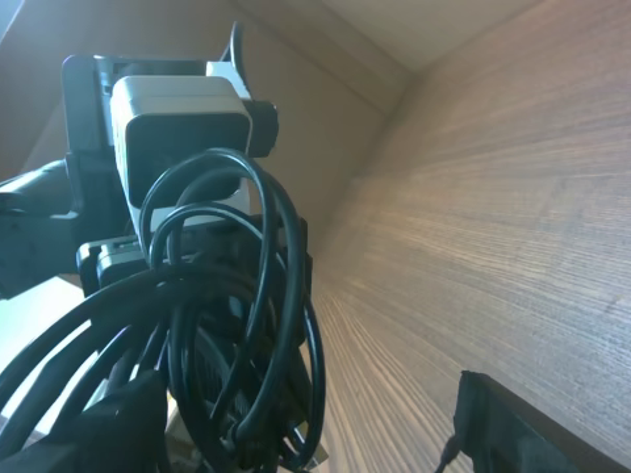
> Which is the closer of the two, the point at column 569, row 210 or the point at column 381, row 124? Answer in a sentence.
Between the point at column 381, row 124 and the point at column 569, row 210, the nearer to the camera turns out to be the point at column 569, row 210.
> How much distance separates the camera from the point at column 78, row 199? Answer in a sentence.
The scene depth at the point at column 78, row 199 is 23.1 cm.
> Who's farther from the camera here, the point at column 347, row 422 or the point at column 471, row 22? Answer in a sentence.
Comparing the point at column 471, row 22 and the point at column 347, row 422, the more distant object is the point at column 471, row 22.
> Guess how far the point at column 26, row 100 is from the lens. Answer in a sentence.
The camera is separated from the point at column 26, row 100 by 84.9 cm.
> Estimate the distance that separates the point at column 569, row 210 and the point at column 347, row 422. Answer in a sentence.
Between the point at column 569, row 210 and the point at column 347, row 422, the distance is 30.5 cm.
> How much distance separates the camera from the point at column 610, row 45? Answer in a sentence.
Seen from the camera, the point at column 610, row 45 lies at a depth of 39.7 cm.
